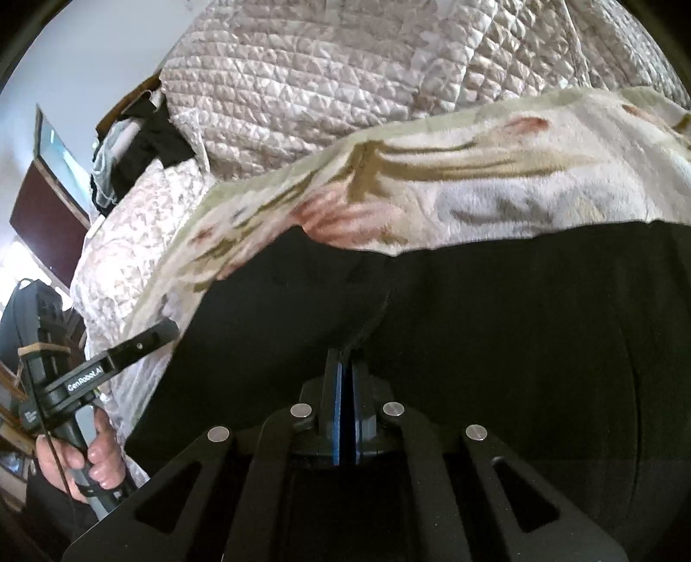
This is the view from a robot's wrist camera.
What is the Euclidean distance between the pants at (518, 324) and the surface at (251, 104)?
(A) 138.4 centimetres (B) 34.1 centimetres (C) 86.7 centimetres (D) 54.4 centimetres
D
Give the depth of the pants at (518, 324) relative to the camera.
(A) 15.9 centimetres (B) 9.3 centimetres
B
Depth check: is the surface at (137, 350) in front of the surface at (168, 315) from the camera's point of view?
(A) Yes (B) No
A
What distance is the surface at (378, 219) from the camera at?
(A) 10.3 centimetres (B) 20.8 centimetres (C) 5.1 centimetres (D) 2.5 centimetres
B
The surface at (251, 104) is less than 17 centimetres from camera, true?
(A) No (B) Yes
A
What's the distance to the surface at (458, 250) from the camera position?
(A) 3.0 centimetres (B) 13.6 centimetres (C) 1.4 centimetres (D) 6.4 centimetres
B
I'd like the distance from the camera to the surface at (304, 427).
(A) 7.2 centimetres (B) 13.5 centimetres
A
